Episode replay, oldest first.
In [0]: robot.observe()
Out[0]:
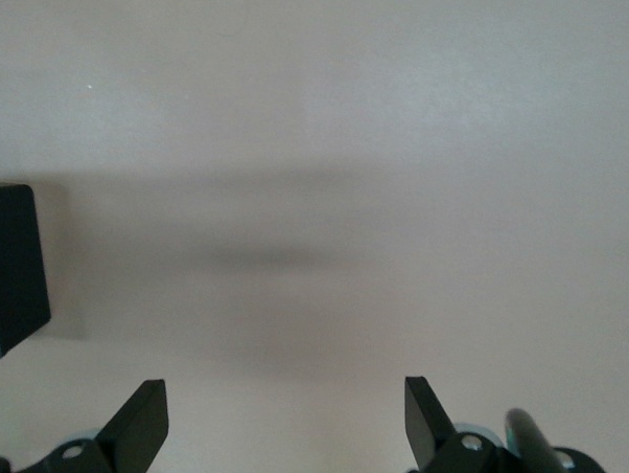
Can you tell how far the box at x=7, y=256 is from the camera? Approx. 21.5 inches.
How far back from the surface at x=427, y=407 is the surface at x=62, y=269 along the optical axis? Approx. 19.6 inches.
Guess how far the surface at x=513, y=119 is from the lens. Approx. 18.4 inches.
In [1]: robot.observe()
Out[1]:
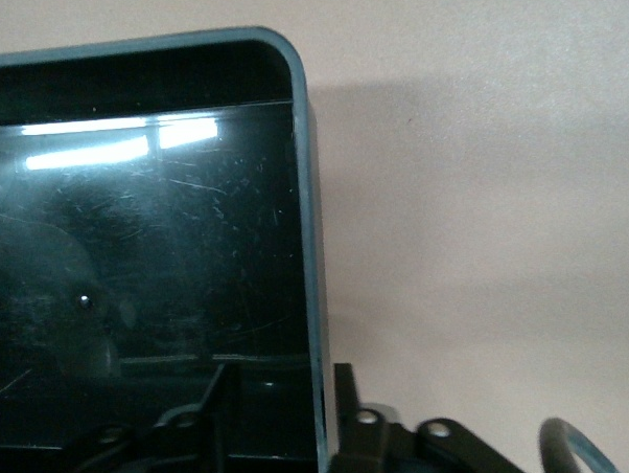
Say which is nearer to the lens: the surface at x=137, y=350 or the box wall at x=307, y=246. The box wall at x=307, y=246.
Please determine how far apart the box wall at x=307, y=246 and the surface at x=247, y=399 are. Approx. 6.6 inches.
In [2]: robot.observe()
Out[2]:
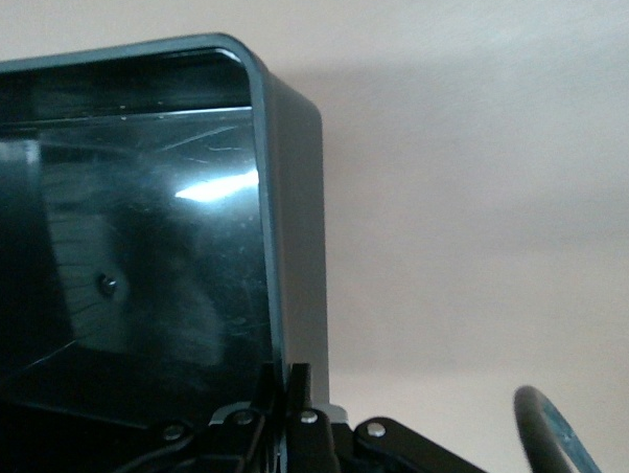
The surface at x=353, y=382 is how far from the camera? Approx. 14.7 inches.
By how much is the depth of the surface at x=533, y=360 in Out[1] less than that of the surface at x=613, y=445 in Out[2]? 5.4 inches.
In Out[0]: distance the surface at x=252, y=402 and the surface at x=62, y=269 Approx. 14.2 inches.
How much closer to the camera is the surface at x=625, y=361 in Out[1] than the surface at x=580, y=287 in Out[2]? 4.0 inches.
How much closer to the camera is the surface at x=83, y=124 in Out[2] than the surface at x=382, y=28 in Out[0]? 8.8 inches.
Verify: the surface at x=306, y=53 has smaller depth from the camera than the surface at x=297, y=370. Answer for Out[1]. Yes.
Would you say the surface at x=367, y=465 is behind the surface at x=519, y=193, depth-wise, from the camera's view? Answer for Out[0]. Yes.
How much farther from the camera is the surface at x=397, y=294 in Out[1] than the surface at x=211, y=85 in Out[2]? 2.4 inches.
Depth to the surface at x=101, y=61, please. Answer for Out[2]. Approx. 4.8 inches.
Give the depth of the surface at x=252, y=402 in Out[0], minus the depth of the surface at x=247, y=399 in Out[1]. 14.9 inches.
